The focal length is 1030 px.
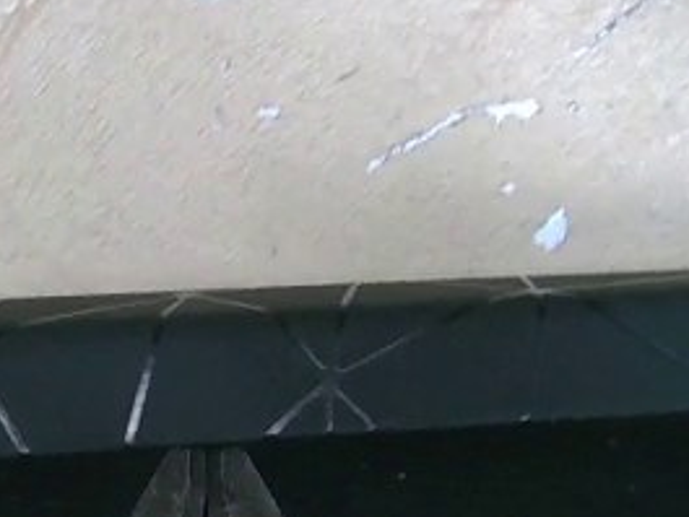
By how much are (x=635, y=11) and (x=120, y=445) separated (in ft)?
0.368

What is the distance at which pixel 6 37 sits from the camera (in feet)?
0.531

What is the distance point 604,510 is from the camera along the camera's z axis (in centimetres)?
18.3

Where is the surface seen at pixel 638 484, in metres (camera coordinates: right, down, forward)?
(0.051, 0.040, 0.184)

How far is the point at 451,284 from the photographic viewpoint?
172mm

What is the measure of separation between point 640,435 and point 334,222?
6.5 cm

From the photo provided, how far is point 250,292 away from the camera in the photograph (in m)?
0.168

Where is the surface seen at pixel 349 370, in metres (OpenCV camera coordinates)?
(0.001, 0.017, 0.154)

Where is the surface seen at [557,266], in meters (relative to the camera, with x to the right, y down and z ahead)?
(0.037, 0.002, 0.185)

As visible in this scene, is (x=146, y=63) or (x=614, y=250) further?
(x=614, y=250)

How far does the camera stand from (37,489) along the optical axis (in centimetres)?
15.5

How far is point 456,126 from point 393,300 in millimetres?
36

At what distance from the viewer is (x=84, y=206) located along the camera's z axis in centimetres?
16.7

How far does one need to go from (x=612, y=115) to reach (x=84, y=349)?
9.9 cm

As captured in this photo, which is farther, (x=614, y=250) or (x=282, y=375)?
(x=614, y=250)

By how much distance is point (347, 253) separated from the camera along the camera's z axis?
0.177 metres

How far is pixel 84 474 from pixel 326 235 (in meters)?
0.057

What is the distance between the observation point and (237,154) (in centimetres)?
17.2

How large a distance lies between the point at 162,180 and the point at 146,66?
0.019 metres

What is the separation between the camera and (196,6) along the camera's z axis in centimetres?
16.8

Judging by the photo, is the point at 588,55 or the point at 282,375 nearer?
the point at 282,375
